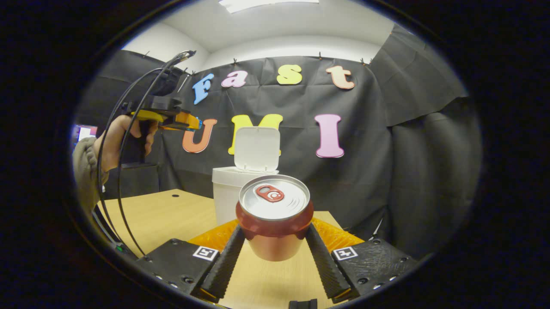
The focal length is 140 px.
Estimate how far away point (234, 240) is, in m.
0.095
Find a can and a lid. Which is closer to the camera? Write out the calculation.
Can: at (273, 209), depth ≈ 9.8 cm
Lid: at (256, 138), depth ≈ 55.3 cm
Compare the depths: 9.8 < 55.3
Closer to the camera: can
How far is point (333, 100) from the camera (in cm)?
77.1
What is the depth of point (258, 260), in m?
0.307
